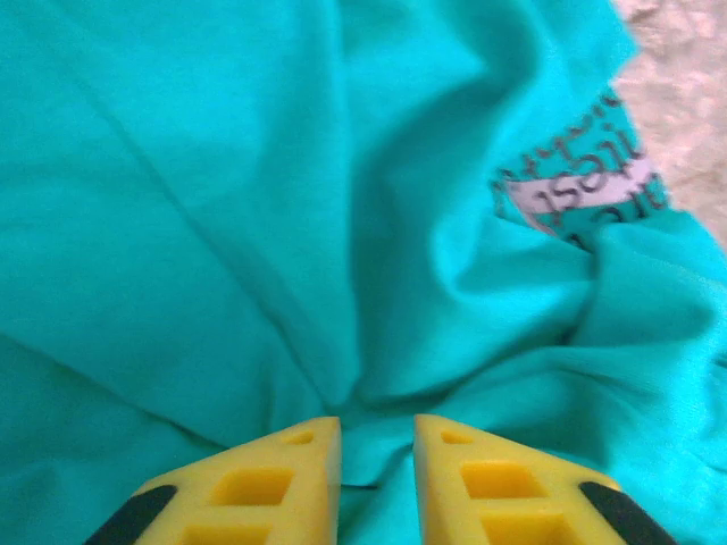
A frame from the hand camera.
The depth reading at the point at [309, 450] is 0.074 metres.
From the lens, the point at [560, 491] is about 0.060 metres away.
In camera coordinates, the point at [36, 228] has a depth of 0.098 metres.
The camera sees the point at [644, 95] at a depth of 0.183 metres.
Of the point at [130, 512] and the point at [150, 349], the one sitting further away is the point at [150, 349].
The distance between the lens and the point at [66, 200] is 0.100 metres.
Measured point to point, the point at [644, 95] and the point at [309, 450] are 0.195 metres apart.
